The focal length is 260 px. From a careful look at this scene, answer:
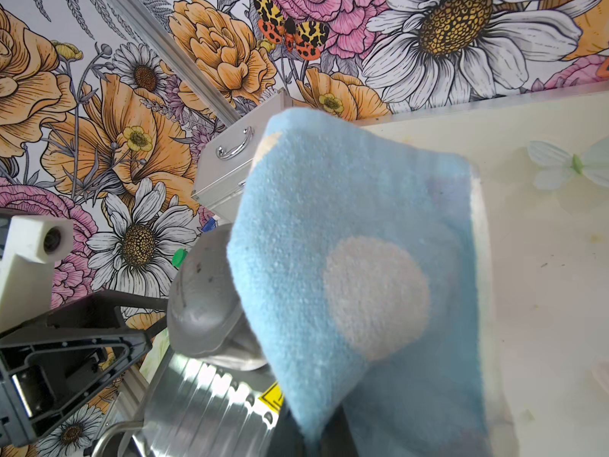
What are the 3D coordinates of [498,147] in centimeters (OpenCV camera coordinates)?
(31.8, -12.2, 41.6)

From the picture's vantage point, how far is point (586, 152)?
350mm

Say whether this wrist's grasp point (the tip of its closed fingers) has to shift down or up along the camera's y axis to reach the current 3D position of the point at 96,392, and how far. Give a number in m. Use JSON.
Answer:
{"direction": "down", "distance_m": 0.055}

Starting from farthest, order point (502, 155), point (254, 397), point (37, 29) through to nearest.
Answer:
point (37, 29) > point (502, 155) > point (254, 397)

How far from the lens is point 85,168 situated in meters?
0.58

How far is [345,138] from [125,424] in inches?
9.02

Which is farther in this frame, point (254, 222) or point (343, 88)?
point (343, 88)

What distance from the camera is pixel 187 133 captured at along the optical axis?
735 millimetres

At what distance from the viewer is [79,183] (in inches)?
22.65

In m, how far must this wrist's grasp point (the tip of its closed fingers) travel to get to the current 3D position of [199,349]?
0.07

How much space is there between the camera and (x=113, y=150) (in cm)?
61.5

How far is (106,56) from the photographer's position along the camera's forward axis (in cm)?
59.3

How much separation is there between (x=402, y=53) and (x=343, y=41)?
0.11 meters

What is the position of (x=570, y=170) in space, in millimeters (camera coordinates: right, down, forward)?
(370, -75, 351)

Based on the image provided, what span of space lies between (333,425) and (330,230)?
0.168ft

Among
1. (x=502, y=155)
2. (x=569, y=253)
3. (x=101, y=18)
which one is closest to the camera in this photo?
(x=569, y=253)

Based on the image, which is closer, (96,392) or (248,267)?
(248,267)

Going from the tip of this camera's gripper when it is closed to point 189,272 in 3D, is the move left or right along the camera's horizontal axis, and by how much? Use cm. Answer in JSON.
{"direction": "left", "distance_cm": 6.4}

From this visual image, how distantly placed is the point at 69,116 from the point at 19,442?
1.993ft

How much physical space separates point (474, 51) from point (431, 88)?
8.9 cm

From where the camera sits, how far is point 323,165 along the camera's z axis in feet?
0.30

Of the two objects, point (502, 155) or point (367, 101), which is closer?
point (502, 155)

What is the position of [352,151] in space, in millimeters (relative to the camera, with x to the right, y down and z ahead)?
(18, -26, 95)

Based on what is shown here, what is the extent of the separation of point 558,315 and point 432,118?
14.69 inches

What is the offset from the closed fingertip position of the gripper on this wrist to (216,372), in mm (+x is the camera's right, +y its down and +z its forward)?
(-61, 35, 75)

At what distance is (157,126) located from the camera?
2.221ft

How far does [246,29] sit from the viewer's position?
56.5cm
